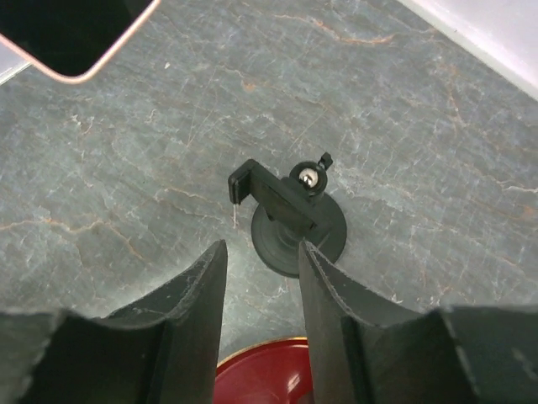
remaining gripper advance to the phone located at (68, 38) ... 7.3 cm
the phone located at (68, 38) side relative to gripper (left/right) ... left
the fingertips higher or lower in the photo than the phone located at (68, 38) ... lower
